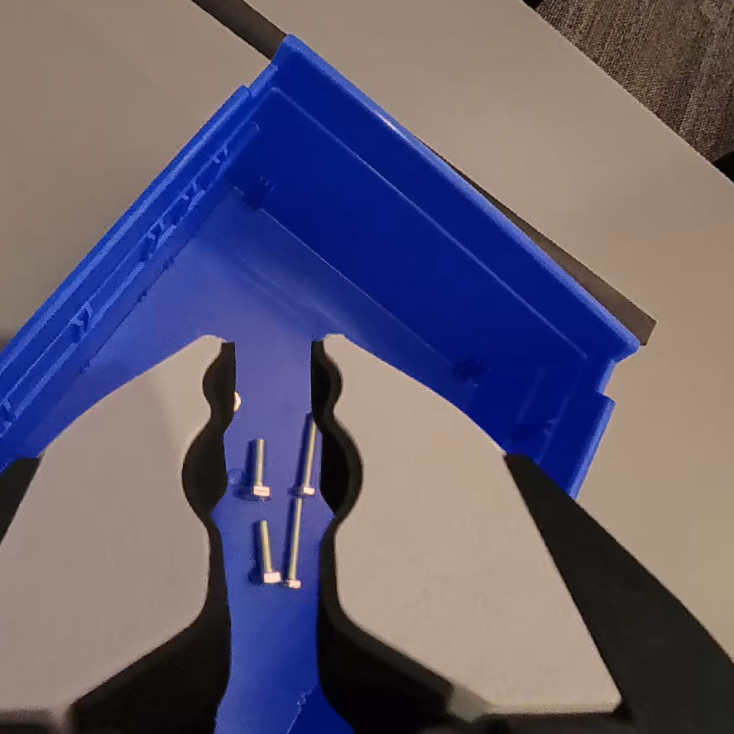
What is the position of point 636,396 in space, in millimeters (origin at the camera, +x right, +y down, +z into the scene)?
(174, 21, 475)

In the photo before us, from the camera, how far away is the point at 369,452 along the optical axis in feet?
0.319

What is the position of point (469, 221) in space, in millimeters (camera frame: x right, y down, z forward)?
(43, -66, 316)

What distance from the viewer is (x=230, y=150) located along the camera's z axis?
30.1cm

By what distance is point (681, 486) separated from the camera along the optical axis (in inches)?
18.74

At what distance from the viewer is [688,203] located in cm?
54.1

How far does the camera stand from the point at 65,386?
0.296 meters

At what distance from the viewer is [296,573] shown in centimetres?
33.2

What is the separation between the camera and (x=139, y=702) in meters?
0.064

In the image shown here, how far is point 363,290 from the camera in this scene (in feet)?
1.267

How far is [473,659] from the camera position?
0.070m

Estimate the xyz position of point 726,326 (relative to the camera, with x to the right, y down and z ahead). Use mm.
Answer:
(257, -29, 532)
